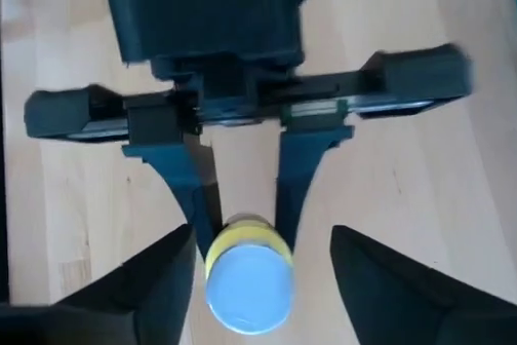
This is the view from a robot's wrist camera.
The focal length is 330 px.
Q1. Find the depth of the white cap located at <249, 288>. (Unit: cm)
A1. 9.7 cm or so.

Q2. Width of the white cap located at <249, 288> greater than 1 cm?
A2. yep

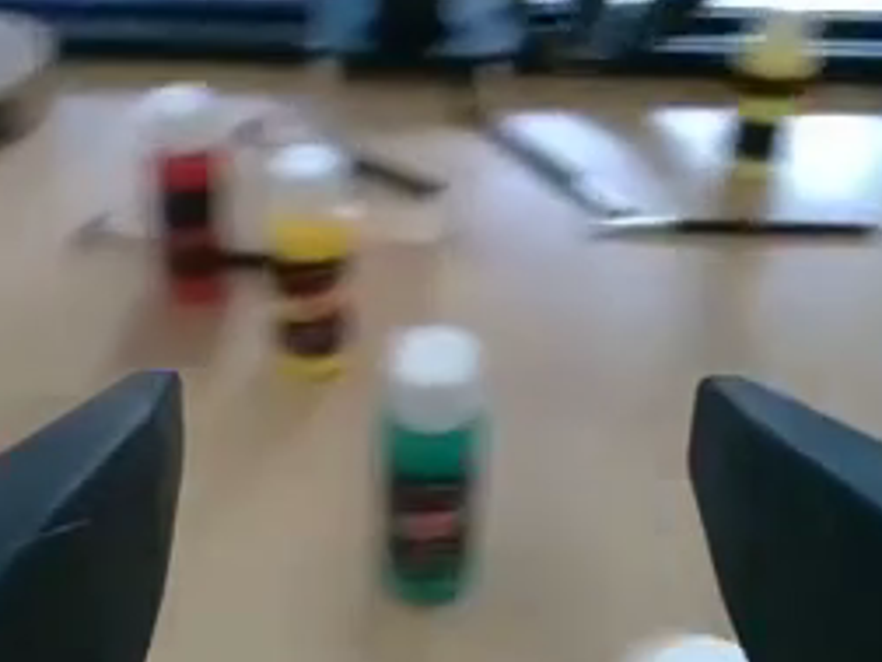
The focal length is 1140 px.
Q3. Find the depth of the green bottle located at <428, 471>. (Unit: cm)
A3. 35.4 cm or so.

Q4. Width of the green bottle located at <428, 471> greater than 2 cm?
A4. yep

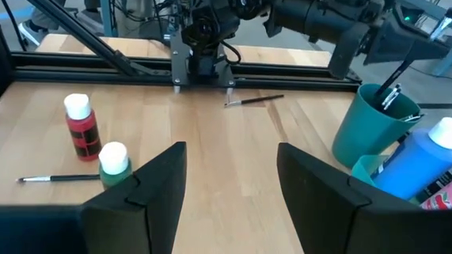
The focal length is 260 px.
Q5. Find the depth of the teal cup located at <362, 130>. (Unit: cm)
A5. 36.7 cm or so.

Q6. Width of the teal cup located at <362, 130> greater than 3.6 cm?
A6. yep

